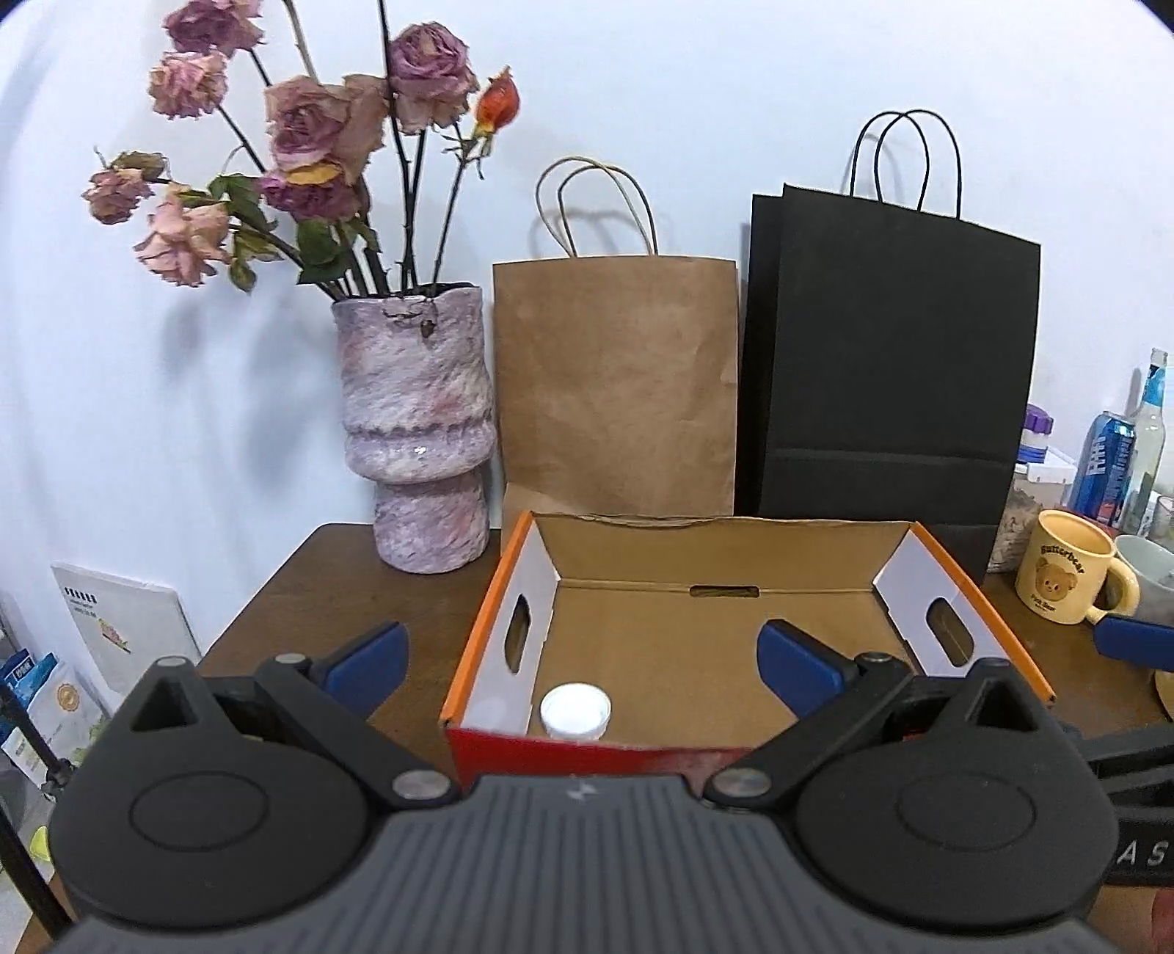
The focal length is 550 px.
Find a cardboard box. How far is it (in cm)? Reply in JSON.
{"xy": [650, 610], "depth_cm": 42.3}
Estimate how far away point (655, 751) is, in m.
0.215
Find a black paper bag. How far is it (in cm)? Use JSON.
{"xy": [890, 339], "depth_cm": 36.3}
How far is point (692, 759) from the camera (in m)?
0.215
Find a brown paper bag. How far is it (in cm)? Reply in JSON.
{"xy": [617, 352], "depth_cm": 43.2}
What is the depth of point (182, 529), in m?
0.618
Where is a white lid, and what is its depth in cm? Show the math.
Position in the image: (577, 710)
Endpoints: (539, 711), (610, 711)
Span in the image = 610 − 539 = 71 px
True span ≈ 4.2 cm
Depth = focal length × true span ÷ span in the image = 550 × 4.2 ÷ 71 = 32.5 cm
